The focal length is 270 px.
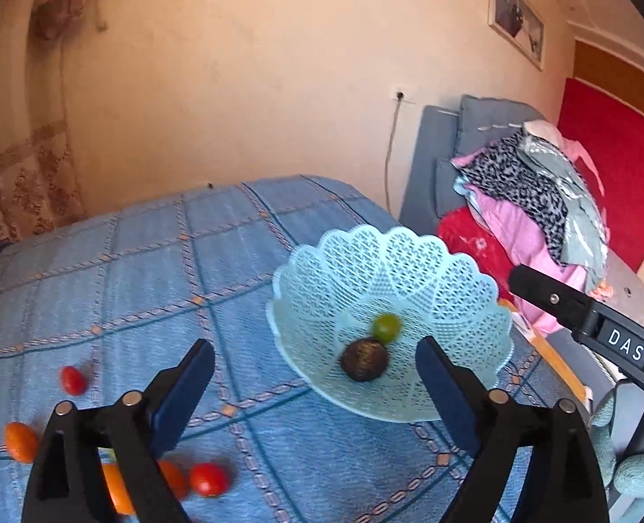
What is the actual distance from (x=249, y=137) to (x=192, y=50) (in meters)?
0.460

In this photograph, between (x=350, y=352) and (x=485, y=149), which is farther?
(x=485, y=149)

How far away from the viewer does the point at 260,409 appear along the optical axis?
194mm

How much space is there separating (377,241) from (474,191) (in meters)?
1.228

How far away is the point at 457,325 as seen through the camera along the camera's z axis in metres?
0.250

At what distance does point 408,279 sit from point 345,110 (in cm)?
111.7

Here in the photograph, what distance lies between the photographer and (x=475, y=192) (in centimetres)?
122.9

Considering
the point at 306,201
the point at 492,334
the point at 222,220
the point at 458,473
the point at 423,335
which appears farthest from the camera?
the point at 306,201

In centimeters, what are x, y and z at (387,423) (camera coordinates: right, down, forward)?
(5.4, 13.2, 19.2)

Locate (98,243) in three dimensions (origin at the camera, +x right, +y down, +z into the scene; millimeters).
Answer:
(-347, -29, 321)

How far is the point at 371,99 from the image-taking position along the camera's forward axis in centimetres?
116.0

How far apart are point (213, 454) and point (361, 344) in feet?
0.497

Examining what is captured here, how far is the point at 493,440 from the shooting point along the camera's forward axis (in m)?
0.049

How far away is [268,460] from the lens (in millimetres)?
162

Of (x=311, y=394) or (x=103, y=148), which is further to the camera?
(x=103, y=148)

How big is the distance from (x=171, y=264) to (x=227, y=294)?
96mm

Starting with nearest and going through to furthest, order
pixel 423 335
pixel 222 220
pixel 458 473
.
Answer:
pixel 458 473 → pixel 423 335 → pixel 222 220

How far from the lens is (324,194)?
0.486 m

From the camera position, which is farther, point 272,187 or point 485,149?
point 485,149

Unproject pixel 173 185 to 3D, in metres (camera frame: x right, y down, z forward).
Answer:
(-0.619, -0.321, 0.997)

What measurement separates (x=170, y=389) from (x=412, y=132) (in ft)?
5.335

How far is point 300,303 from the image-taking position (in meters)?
0.256

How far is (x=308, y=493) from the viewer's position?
0.473ft
